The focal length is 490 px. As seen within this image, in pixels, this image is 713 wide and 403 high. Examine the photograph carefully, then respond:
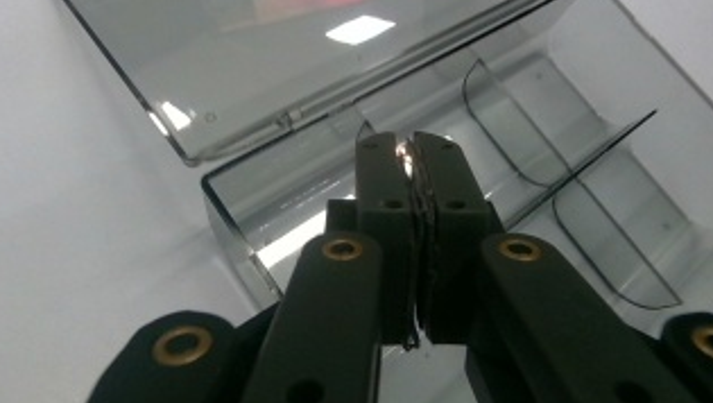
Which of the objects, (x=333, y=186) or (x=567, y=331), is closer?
(x=567, y=331)

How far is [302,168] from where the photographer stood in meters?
0.18

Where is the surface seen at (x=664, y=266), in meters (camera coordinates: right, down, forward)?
(0.135, 0.028, 0.211)

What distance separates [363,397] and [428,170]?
0.05m

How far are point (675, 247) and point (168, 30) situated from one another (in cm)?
23.6

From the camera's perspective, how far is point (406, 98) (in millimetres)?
184

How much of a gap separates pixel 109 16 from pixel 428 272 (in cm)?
17.4

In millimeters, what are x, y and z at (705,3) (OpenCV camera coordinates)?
(214, -121, 289)

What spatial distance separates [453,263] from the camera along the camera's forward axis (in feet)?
0.28

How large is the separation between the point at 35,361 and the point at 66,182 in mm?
58

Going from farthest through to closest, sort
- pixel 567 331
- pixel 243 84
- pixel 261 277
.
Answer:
1. pixel 243 84
2. pixel 261 277
3. pixel 567 331

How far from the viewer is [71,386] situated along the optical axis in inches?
5.83

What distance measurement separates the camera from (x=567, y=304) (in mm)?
65

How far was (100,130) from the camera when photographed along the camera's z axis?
0.18 meters

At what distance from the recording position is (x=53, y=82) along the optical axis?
181 millimetres

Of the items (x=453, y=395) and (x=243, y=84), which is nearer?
(x=453, y=395)

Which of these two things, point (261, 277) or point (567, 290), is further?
point (261, 277)

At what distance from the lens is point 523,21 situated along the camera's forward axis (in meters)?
0.19

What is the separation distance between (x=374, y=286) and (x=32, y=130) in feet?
0.52

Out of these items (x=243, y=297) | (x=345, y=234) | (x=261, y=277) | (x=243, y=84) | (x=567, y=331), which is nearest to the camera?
(x=567, y=331)

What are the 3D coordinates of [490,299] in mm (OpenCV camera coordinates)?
(20, 15, 73)

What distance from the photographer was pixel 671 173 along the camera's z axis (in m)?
0.21
